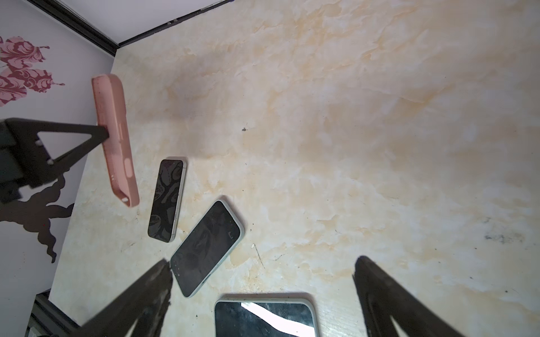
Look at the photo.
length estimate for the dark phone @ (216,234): 0.15m
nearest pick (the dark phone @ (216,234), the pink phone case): The pink phone case
